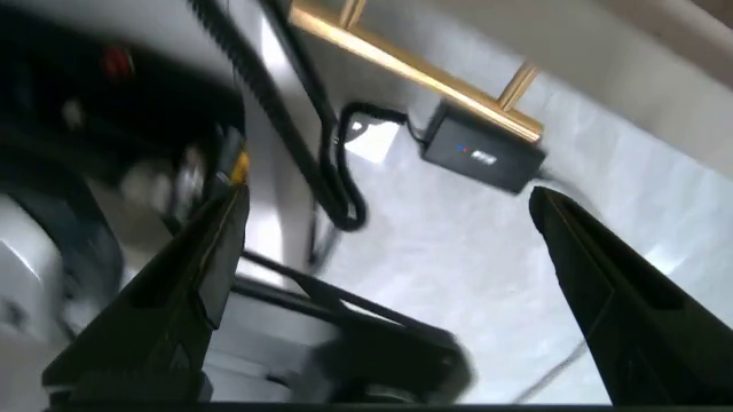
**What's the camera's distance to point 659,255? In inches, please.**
30.7 in.

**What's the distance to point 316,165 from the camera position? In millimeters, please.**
447 mm.

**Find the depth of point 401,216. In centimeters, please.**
74.1 cm.

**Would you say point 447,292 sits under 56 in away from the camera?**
Yes.

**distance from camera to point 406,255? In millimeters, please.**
803 mm.

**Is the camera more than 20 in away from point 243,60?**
No.

